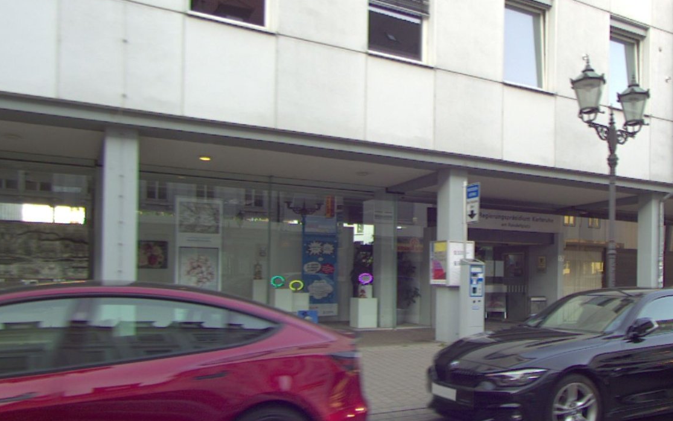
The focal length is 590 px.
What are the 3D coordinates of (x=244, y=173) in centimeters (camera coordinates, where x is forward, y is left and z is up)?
(1381, 201, 77)

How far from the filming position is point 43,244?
11.8 meters

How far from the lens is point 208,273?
42.8 feet

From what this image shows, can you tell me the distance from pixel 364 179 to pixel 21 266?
711cm

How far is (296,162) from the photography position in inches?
486

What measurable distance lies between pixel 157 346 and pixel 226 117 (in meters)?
5.64

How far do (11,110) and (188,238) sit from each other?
14.3ft

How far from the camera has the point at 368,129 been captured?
36.3 ft

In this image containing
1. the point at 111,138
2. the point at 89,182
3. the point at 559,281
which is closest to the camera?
the point at 111,138

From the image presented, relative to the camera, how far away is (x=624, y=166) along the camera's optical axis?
13.8 metres

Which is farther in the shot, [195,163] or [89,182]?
[89,182]

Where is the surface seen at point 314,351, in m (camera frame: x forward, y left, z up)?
(3.99, 0.15, -0.92)

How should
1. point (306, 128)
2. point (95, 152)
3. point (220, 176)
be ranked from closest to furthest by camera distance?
point (306, 128), point (95, 152), point (220, 176)

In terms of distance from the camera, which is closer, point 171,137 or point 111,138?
point 111,138

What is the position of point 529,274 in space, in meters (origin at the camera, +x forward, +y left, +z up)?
(17.12, -5.74, -1.81)

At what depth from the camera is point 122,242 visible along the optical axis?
9.67m

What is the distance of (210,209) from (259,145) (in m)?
2.63

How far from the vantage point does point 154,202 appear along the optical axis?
1972 cm

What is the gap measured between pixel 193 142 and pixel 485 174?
20.8 ft

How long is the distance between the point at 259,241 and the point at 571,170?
25.8 ft

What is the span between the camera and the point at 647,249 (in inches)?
576

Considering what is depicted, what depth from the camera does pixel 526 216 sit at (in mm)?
16030
